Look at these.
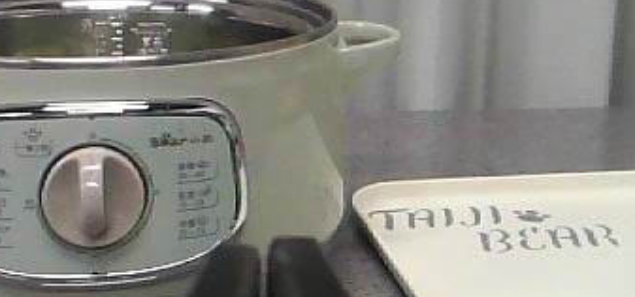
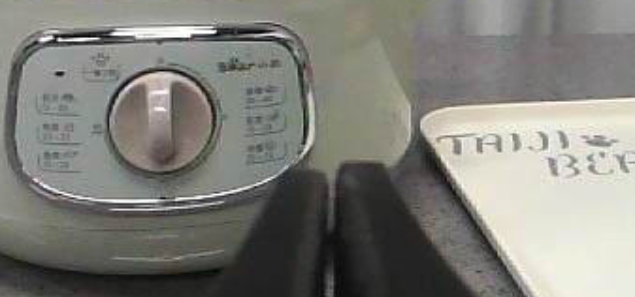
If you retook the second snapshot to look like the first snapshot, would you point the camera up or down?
up

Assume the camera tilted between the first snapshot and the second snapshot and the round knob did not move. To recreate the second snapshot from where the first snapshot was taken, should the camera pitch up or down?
down

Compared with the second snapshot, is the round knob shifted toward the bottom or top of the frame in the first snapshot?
bottom

